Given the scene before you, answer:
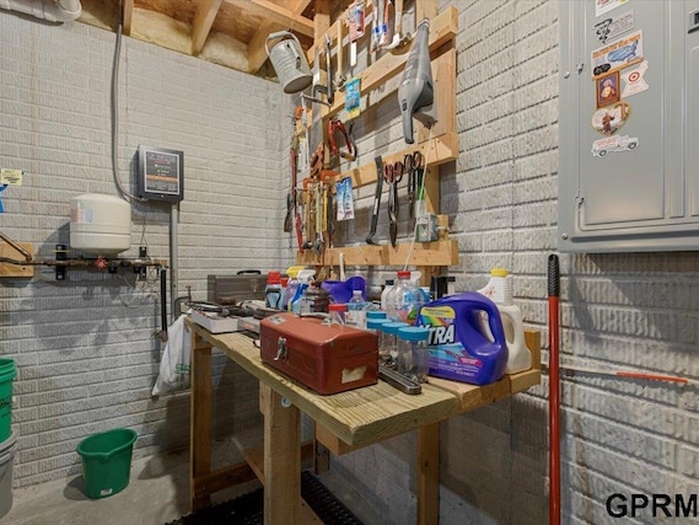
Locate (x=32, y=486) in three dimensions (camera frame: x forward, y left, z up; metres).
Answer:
(1.91, 1.65, -1.16)

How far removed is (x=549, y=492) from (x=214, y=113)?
2576 millimetres

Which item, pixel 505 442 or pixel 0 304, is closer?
pixel 505 442

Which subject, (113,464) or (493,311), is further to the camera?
(113,464)

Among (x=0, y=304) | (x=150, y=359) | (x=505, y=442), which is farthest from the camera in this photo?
(x=150, y=359)

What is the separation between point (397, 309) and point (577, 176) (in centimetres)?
58

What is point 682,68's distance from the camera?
71 cm

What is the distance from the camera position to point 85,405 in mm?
2049

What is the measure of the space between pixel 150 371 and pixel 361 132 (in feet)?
6.17

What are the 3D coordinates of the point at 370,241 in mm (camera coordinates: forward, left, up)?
(1591, -93, 92)

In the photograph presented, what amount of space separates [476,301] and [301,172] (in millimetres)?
1777

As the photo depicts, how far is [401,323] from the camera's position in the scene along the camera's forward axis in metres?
0.90

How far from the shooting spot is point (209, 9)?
203 centimetres

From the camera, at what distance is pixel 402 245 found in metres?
1.44

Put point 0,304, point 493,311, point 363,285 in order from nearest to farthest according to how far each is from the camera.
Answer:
1. point 493,311
2. point 363,285
3. point 0,304

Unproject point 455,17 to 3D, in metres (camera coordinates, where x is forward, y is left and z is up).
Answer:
(1.28, -0.38, 0.87)

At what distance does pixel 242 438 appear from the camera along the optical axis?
2397 mm

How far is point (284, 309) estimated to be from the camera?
5.10 feet

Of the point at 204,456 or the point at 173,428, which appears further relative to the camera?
the point at 173,428

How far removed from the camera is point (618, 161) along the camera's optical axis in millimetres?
803

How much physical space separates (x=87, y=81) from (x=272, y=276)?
5.07ft

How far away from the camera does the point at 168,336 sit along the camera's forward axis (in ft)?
6.55

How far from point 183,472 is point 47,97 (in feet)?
7.12
